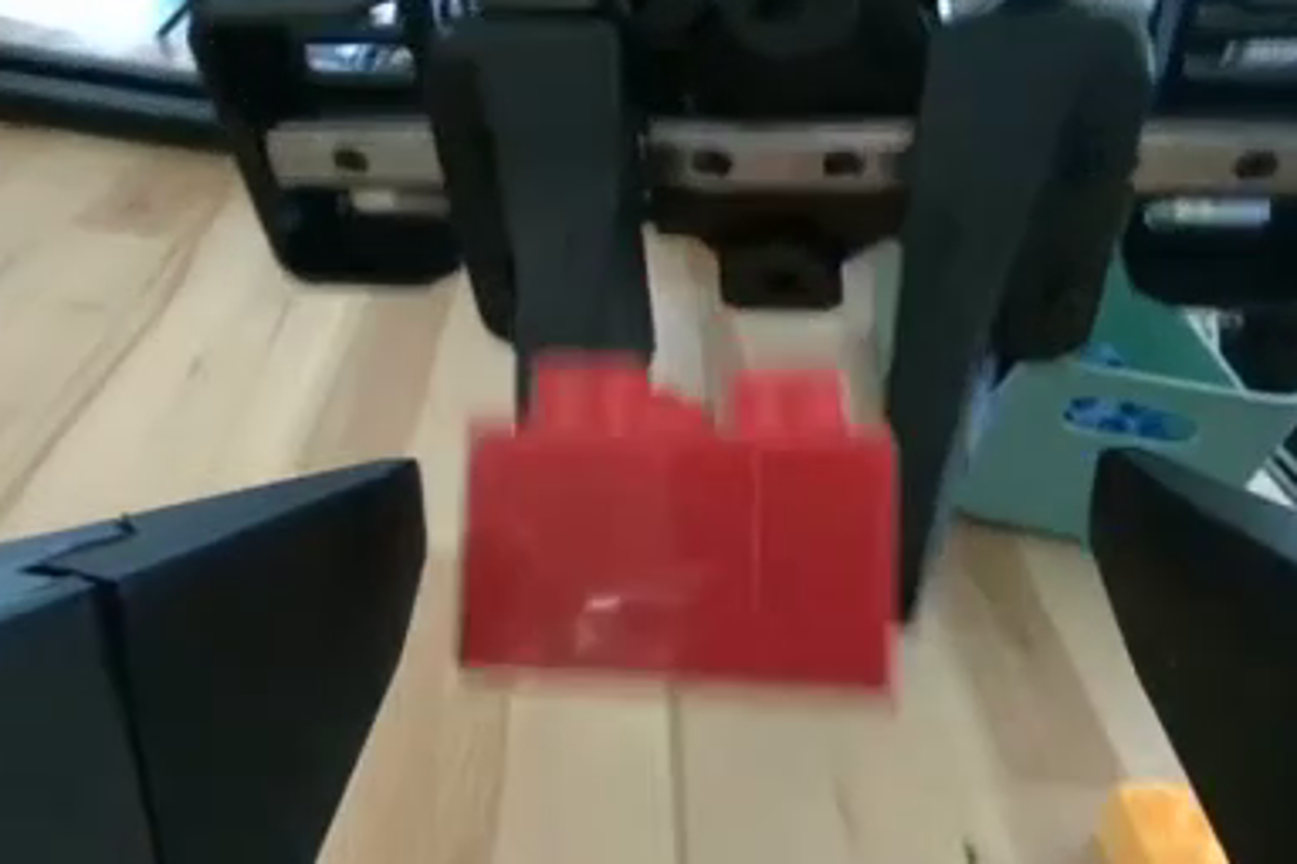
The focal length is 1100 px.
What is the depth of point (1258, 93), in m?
0.161
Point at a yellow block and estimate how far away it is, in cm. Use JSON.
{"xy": [1163, 848], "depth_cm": 26.9}
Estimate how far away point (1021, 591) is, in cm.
37.8
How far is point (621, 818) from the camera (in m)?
0.272
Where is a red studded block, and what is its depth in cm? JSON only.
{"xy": [682, 540], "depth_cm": 8.3}
